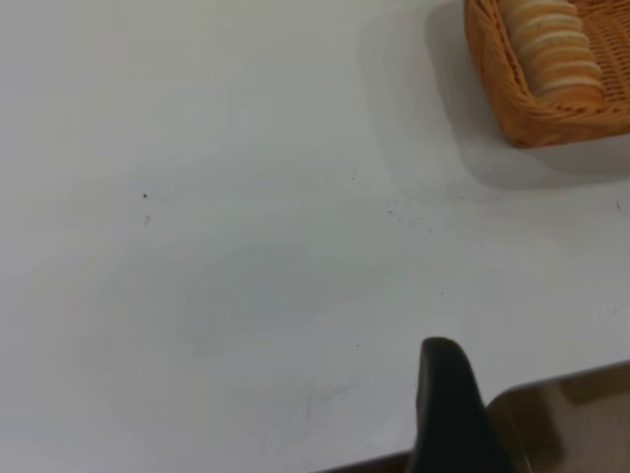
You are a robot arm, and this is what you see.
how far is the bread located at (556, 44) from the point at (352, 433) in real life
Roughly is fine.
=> around 328 millimetres
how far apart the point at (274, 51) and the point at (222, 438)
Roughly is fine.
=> around 332 millimetres
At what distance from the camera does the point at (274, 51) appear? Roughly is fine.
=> around 541 millimetres
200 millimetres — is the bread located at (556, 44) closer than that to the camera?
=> no
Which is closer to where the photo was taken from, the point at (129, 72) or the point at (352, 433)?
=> the point at (352, 433)
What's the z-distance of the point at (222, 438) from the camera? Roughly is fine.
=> around 400 millimetres
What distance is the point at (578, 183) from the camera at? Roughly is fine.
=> around 491 millimetres
